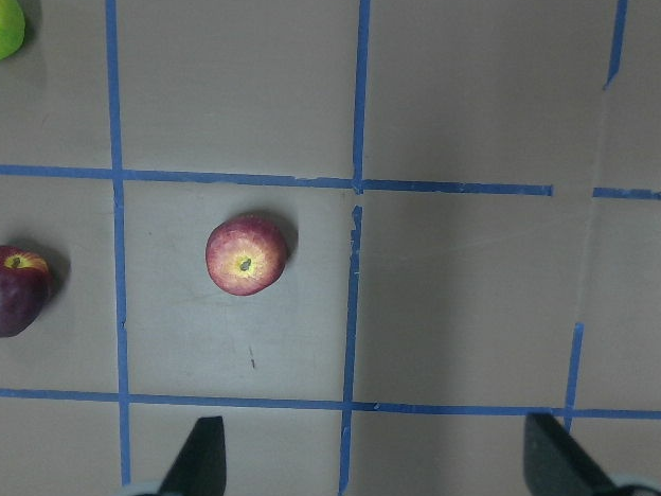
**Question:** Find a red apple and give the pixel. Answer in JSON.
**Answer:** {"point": [247, 257]}

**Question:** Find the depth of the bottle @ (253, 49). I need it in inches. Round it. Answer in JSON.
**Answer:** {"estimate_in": null}

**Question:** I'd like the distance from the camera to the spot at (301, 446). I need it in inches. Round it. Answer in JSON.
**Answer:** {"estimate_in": 21}

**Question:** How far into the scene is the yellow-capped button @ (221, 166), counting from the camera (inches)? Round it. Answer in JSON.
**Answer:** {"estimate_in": null}

